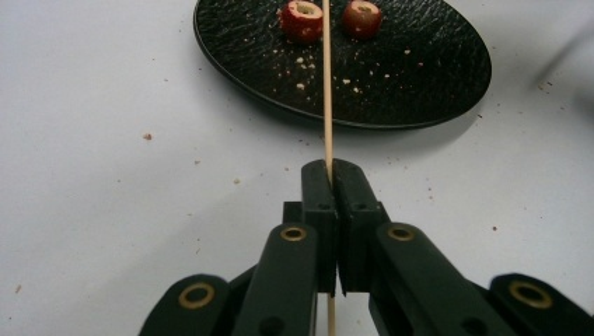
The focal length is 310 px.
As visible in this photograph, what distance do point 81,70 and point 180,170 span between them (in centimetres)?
10.3

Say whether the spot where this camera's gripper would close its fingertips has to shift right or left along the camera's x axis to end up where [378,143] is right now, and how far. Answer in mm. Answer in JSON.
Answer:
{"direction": "right", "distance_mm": 39}

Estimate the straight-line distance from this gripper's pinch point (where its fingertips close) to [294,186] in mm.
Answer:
44

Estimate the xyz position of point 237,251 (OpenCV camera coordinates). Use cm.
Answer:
(-2.6, 3.7, 13.4)

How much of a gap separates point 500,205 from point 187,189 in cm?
16.7

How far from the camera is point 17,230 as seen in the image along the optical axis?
0.128 meters

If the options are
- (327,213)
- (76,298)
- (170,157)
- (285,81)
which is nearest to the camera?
(327,213)

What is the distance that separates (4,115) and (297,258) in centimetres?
19.2

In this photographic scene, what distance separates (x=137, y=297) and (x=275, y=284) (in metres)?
0.092

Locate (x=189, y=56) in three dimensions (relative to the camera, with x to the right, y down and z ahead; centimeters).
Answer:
(-7.4, -7.7, 20.9)

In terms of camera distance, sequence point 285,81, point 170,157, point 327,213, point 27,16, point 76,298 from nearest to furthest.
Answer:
point 327,213 → point 76,298 → point 170,157 → point 285,81 → point 27,16

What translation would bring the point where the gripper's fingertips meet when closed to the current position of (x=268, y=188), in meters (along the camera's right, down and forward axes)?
(-0.024, 0.003, 0.041)

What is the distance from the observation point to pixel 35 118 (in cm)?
16.3

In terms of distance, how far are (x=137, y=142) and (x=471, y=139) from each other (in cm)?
19.9

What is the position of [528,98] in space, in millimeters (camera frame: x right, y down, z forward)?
(175, -53, 228)

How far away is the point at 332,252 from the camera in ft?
0.252

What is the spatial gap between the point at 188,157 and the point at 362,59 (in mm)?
138

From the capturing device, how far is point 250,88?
6.36 inches

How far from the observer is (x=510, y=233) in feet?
0.509

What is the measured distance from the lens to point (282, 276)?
0.182ft

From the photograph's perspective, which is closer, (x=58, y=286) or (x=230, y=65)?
(x=58, y=286)

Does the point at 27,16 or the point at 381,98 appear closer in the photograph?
the point at 381,98

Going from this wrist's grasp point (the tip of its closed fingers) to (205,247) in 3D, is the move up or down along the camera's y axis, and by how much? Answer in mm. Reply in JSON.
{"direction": "down", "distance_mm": 27}

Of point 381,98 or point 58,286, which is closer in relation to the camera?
point 58,286

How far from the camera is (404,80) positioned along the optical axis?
20.3 cm

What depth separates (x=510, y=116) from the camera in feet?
0.695

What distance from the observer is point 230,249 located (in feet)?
0.439
